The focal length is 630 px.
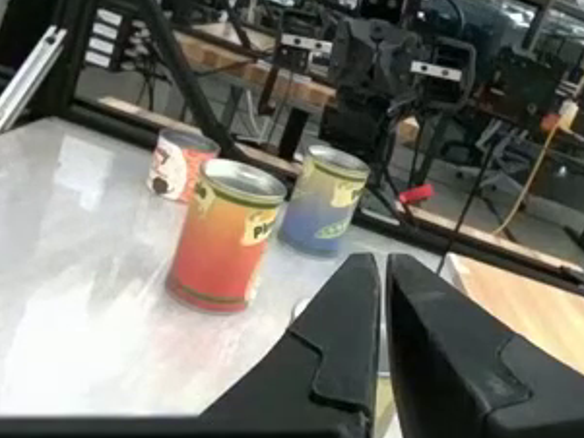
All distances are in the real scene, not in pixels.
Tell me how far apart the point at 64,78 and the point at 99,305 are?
419mm

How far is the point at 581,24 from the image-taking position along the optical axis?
333.6 cm

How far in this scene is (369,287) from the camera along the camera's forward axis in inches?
3.57

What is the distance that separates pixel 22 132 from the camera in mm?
696

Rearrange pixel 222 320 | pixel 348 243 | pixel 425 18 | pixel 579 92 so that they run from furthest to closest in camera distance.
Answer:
pixel 579 92
pixel 348 243
pixel 425 18
pixel 222 320

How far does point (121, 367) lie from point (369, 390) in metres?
0.35

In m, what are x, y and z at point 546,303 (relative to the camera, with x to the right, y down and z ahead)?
(0.246, 0.082, 0.604)

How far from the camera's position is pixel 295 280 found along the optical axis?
0.58 metres

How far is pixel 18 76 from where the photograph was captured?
0.71 m

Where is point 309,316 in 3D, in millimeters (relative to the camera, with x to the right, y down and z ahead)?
(2, 12, 82)

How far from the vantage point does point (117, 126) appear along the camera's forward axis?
0.79 meters

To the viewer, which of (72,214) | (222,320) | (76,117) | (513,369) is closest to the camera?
(513,369)

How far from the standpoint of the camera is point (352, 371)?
0.07m

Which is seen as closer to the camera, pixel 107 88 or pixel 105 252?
pixel 105 252

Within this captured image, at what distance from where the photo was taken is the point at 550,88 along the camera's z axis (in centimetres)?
334.4

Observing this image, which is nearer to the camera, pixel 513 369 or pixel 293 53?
pixel 513 369

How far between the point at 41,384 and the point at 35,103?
1.629 feet

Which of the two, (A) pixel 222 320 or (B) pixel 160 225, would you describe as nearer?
(A) pixel 222 320

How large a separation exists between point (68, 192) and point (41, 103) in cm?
23.0

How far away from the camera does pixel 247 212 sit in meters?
0.45

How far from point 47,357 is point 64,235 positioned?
15.9 cm

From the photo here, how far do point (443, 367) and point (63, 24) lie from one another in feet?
2.50

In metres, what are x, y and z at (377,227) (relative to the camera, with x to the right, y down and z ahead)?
(0.106, 0.010, 0.778)
